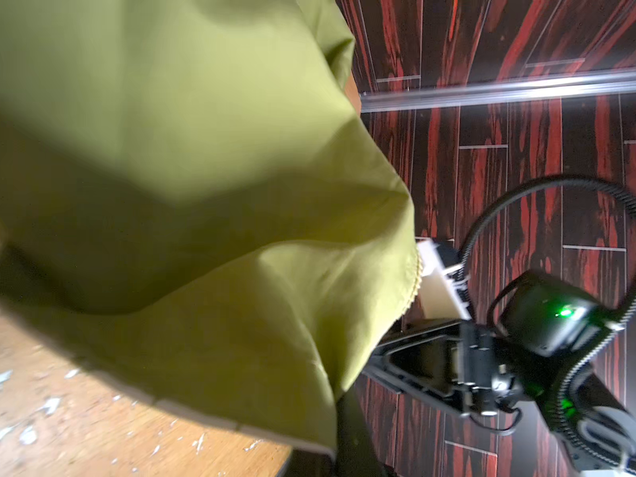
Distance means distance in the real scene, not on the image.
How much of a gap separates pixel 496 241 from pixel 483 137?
0.250 meters

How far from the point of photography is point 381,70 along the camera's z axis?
66.0 cm

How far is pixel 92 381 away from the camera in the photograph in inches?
5.88

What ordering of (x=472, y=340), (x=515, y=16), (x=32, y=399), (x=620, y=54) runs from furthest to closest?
(x=620, y=54) > (x=515, y=16) > (x=472, y=340) > (x=32, y=399)

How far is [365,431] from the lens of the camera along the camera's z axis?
0.231 feet

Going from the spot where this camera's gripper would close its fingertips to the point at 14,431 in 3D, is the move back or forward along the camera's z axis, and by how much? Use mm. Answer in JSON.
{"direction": "forward", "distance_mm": 30}

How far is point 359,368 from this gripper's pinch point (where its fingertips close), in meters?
0.015

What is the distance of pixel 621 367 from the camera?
1.716 ft

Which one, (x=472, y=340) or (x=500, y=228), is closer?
(x=472, y=340)

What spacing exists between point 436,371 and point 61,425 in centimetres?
23.5

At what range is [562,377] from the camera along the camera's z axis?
0.683ft

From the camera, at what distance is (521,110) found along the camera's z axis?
645 millimetres

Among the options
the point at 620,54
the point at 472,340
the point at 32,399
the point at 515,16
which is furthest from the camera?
the point at 620,54

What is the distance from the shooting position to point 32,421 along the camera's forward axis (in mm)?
128

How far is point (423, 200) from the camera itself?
0.694 metres

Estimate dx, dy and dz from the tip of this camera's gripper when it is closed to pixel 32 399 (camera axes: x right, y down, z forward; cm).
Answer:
(-13.4, 1.6, 3.4)

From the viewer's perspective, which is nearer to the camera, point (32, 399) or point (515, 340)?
point (32, 399)

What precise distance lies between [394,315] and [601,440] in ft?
0.800

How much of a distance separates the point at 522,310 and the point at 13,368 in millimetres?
335

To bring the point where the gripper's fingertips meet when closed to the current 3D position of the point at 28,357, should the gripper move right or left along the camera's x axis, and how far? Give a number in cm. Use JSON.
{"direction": "left", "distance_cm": 13.3}

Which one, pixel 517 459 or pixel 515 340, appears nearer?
pixel 515 340

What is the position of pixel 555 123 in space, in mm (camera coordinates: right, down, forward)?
(568, -257, 617)

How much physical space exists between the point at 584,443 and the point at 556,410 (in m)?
0.030

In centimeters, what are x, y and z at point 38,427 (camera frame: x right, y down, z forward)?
(-13.1, 8.3, 13.1)

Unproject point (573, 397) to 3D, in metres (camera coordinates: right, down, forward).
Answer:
(0.212, 0.123, 0.209)

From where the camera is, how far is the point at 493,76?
2.066 ft

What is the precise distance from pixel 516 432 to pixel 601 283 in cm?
36.1
